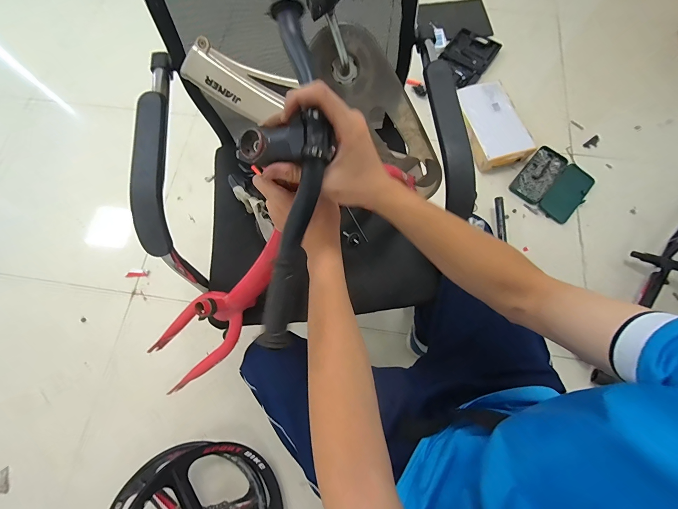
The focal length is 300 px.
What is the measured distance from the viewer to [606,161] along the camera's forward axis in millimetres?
1179

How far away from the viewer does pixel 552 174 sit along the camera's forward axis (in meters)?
1.16

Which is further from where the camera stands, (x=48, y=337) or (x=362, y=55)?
(x=48, y=337)

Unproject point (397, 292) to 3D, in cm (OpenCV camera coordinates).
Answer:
(11.9, 7.8, 60.0)

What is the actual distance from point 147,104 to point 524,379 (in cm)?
79.1

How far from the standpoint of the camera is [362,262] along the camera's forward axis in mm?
613

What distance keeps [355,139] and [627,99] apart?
1.63 meters

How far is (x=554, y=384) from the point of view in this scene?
0.50 meters

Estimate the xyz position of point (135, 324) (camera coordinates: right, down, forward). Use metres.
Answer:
(-0.726, 0.250, 1.056)

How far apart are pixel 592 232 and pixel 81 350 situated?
1882 millimetres

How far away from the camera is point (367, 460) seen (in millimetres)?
261

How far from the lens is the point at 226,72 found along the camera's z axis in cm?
52.7

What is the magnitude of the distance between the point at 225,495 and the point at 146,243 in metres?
0.95

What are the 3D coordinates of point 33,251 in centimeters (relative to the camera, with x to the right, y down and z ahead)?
(-154.8, -1.2, 150.2)

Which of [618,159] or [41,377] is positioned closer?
[41,377]

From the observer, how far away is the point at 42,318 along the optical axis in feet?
3.46

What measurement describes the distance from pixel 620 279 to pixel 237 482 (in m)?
1.54

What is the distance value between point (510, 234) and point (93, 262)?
213.3cm

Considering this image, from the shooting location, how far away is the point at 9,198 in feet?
4.69

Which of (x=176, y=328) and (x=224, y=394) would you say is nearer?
(x=176, y=328)

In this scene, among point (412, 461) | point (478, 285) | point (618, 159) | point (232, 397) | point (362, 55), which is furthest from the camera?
point (618, 159)

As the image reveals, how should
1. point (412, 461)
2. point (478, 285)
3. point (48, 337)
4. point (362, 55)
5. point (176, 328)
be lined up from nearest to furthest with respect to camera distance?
point (478, 285)
point (412, 461)
point (362, 55)
point (176, 328)
point (48, 337)

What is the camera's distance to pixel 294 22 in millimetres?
279
